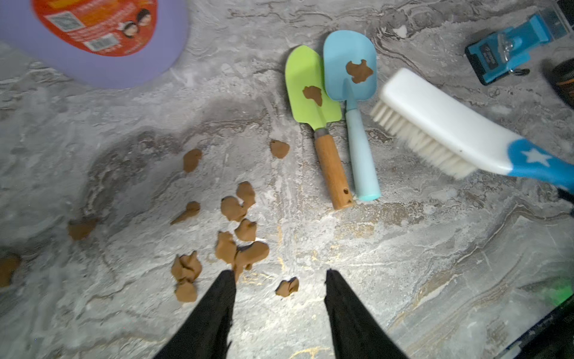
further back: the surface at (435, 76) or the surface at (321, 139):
The surface at (435, 76).
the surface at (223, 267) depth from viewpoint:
219 mm.
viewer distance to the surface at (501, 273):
258 mm.
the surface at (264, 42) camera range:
261 mm.
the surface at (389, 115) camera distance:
152 mm.
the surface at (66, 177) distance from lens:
212 mm.
